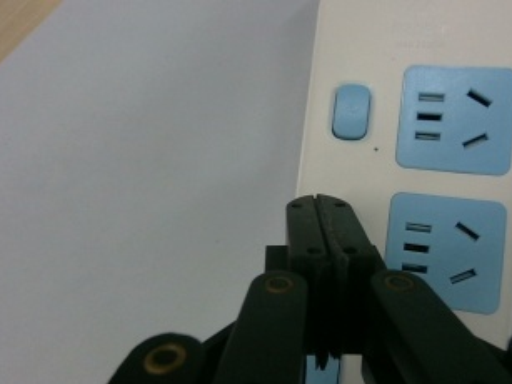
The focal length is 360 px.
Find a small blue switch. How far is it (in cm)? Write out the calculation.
Location: (352, 104)
Edge pixels: (348, 140), (354, 83)
Size in pixels = sqrt((354 - 348)^2 + (140 - 83)^2) = 57 px
Real size: about 1.9 cm
Depth = focal length * real size / size in pixels = 360 * 1.9 / 57 = 12.0 cm
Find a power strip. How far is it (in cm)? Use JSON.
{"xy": [417, 121], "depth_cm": 11.7}
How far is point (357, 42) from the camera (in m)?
0.123
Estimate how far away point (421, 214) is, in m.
0.114
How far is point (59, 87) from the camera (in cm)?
18.4
